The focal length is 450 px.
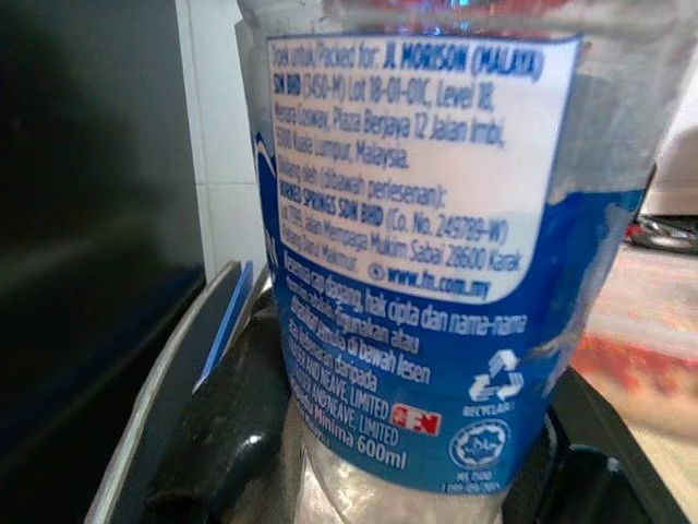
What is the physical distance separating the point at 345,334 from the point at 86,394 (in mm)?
346

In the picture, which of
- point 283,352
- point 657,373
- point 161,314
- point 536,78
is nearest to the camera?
point 536,78

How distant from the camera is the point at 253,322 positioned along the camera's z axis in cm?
7.5

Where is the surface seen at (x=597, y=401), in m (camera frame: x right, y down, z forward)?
(0.038, 0.022, 0.068)

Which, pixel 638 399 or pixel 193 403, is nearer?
pixel 193 403

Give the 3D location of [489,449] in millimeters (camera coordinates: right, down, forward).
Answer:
(18, 25, 59)

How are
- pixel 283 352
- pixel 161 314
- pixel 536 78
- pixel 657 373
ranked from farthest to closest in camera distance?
pixel 161 314, pixel 657 373, pixel 283 352, pixel 536 78

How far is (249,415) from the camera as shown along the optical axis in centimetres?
6.0

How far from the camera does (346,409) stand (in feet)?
0.197

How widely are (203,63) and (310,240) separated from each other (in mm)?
638

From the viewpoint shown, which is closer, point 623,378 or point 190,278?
point 623,378

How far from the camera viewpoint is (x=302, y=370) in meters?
0.063

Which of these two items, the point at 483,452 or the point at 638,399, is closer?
the point at 483,452

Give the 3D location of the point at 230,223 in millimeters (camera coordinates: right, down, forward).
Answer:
(-187, -58, 678)

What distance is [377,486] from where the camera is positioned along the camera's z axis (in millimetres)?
63

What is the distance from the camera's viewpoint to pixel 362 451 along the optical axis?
2.42 inches

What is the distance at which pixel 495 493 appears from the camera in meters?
0.063

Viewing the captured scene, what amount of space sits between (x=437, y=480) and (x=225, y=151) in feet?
2.114

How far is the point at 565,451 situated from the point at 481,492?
0.013 meters

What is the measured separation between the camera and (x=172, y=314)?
19.99 inches

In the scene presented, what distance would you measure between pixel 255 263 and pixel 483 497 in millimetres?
660

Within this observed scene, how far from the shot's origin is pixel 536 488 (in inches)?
2.56
